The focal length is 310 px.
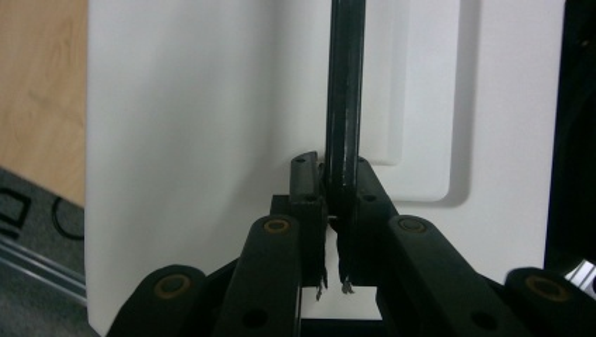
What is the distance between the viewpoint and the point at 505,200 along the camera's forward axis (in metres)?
0.117

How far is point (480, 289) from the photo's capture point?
0.055 metres

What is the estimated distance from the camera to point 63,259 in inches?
38.49

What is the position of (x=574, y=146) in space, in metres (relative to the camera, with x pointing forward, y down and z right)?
(0.320, -0.023, 0.295)

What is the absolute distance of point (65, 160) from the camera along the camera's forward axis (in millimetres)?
291

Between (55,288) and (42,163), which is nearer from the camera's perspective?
(42,163)

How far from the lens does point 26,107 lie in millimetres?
287

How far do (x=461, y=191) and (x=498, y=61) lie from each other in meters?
0.049

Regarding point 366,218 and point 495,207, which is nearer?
point 366,218

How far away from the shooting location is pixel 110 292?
10.8cm

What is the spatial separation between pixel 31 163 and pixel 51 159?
20 millimetres

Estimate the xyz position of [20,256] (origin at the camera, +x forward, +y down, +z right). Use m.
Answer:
(0.969, 0.284, -0.886)

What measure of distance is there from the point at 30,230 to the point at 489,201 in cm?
126.1

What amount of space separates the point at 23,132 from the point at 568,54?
0.557m

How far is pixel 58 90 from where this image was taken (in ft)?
0.936

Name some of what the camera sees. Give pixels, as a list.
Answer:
- black handle (343, 106)
- white lid (211, 127)

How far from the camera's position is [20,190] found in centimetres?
93.6
